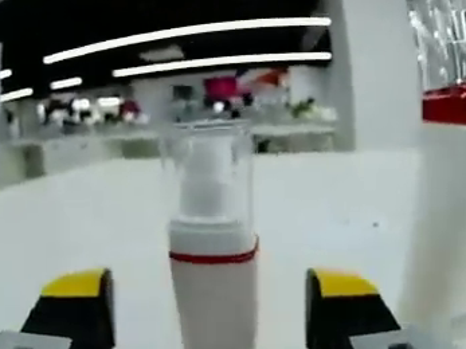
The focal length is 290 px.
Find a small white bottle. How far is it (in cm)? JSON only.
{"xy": [214, 278], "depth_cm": 8.1}
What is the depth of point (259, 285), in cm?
19.1
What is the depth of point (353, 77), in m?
2.163
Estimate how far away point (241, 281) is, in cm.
8.3
